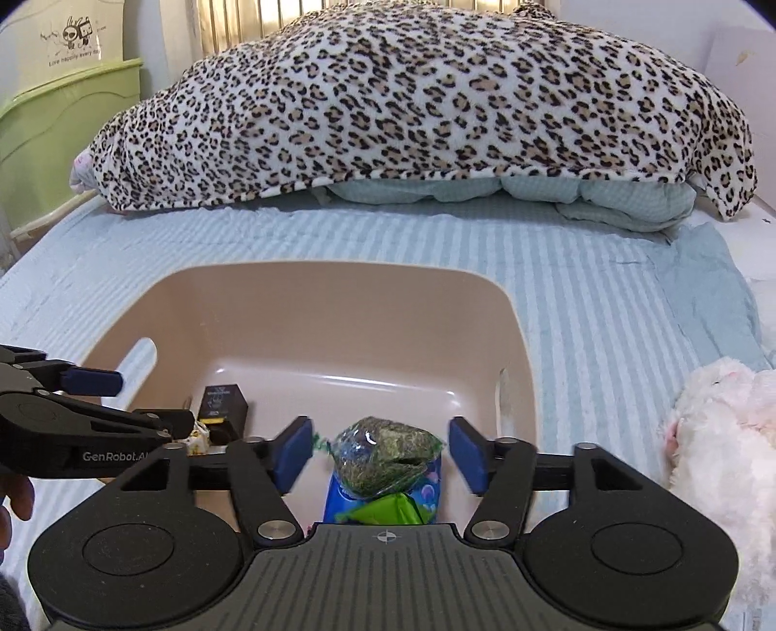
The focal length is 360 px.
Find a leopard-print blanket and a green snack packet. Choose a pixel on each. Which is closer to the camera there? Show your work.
Leopard-print blanket: at (421, 91), depth ≈ 43.2 cm
Green snack packet: at (381, 456), depth ≈ 21.3 cm
Compare the depths: 21.3 < 43.2
Closer to the camera: green snack packet
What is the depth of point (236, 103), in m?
0.51
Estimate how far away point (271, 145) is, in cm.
52.7
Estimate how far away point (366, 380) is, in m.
0.32
